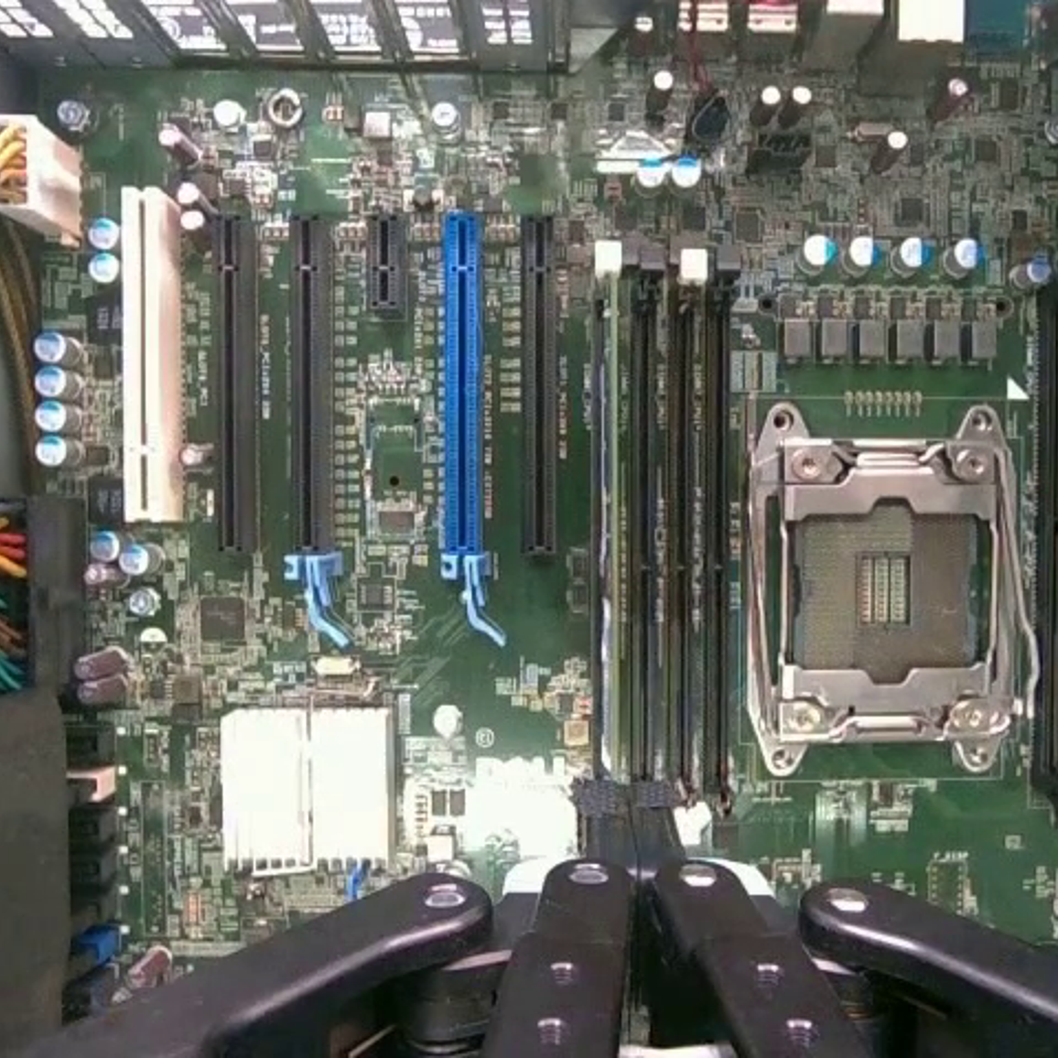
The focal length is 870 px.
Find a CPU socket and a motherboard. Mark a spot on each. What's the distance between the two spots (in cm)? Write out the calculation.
CPU socket: pixel (887, 600), depth ≈ 24.1 cm
Motherboard: pixel (691, 413), depth ≈ 23.9 cm
Gap across the image ≈ 7.5 cm
Depth gap = 24.1 − 23.9 = 0.2 cm
Straight-line distance = √(gap across the image² + depth gap²) = √(7.5² + 0.2²) = 7.5 cm
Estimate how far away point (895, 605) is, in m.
0.24
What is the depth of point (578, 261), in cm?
23.8
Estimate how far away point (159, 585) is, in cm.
23.7
